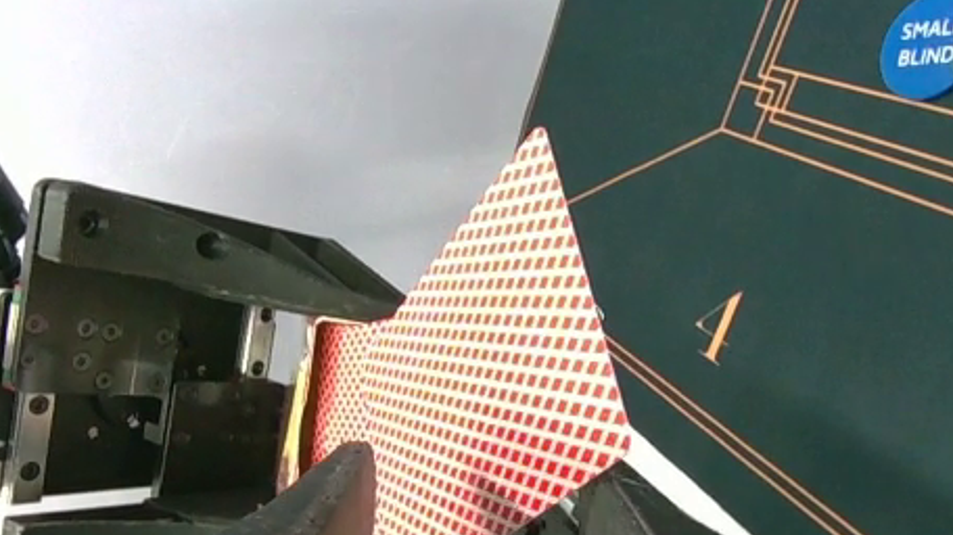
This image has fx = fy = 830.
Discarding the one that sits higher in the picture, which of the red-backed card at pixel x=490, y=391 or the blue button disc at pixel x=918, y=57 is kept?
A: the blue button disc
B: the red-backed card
B
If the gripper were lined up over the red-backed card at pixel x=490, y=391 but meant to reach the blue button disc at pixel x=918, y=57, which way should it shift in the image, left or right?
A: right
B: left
A
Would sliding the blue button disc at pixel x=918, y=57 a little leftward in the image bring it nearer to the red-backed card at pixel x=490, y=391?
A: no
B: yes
B
